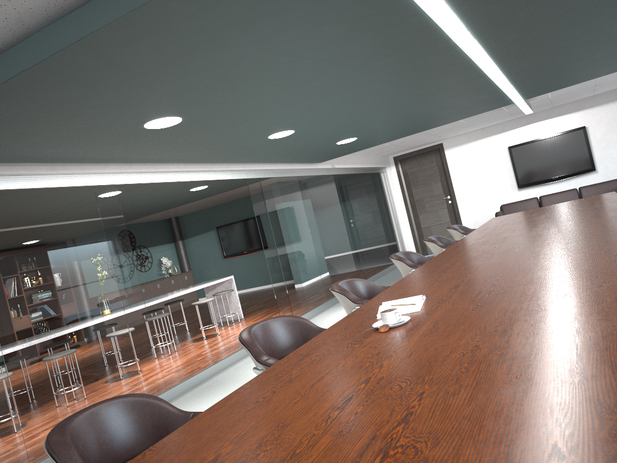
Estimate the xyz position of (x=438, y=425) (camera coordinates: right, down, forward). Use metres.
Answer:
(0.25, 0.37, 1.02)

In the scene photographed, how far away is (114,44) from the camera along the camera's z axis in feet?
7.02

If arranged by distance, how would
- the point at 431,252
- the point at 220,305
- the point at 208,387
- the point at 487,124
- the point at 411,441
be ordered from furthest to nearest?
the point at 431,252 > the point at 487,124 > the point at 220,305 > the point at 208,387 > the point at 411,441

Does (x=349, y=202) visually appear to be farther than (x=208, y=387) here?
Yes

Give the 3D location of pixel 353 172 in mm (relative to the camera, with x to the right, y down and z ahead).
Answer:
(793, -1024, 9316)

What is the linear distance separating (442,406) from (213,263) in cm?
1250

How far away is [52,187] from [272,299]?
6416mm

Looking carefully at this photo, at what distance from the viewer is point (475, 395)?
1.13m

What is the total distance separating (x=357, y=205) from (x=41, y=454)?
6.56 m

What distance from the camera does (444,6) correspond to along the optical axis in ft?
8.49

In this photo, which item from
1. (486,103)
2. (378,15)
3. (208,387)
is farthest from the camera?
(486,103)

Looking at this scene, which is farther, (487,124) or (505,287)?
(487,124)

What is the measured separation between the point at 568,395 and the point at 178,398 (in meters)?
4.02

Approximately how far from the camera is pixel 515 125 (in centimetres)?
989

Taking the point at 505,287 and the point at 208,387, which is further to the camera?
the point at 208,387

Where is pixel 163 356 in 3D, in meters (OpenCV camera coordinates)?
(-1.83, 1.58, 6.76)

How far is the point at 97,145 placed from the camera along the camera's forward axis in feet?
12.0

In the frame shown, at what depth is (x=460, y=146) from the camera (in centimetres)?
1037

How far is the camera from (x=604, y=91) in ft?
29.9

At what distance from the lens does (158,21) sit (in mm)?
2030

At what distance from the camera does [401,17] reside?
2.63 metres

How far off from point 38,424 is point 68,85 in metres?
2.28

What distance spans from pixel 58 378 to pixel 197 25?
271 cm
